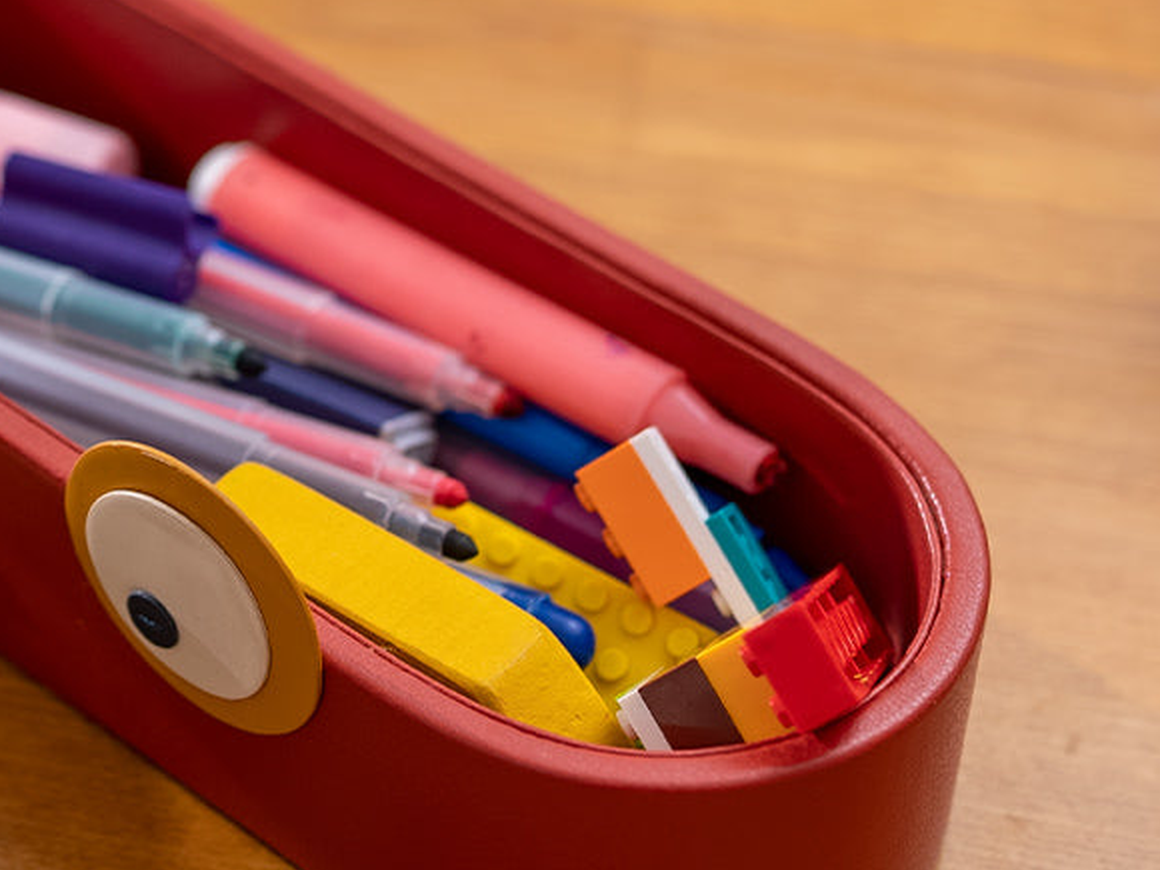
So how far away from us is the pink marker seen at (471, 313) in this picture (cm)? No need to be exact. Use a full sentence.
=> The z-distance from the camera to the pink marker seen at (471, 313) is 60 cm.
